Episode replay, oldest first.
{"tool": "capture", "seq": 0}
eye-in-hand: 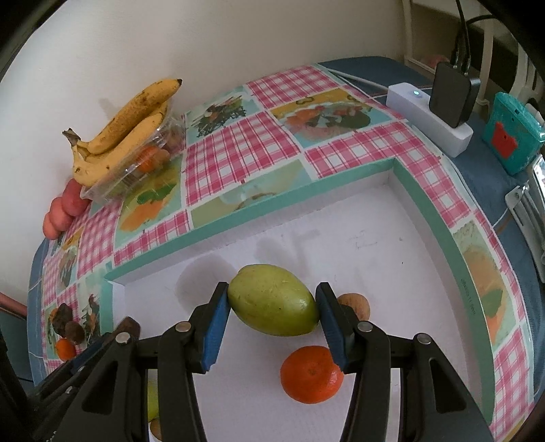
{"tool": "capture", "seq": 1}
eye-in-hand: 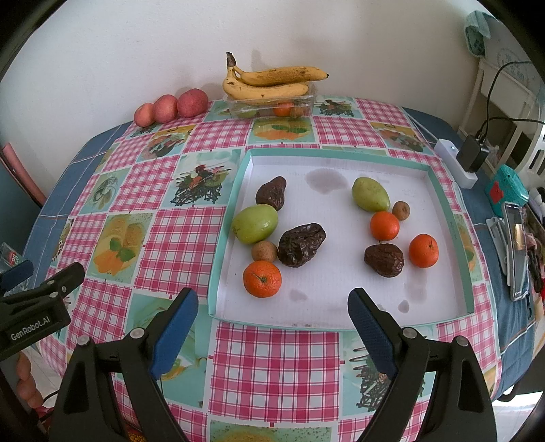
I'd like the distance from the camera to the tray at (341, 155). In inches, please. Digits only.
11
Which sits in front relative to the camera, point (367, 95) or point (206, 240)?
point (206, 240)
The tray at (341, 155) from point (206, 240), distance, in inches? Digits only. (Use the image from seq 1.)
9
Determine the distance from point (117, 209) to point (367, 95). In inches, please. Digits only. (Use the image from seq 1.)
25
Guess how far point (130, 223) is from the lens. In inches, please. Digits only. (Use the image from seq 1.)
11
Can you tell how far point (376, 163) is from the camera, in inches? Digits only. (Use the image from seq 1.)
11
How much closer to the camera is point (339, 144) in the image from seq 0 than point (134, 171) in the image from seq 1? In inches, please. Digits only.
6
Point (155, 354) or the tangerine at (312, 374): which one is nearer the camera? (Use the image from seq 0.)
point (155, 354)
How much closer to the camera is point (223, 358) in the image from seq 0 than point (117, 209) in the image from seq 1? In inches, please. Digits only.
6
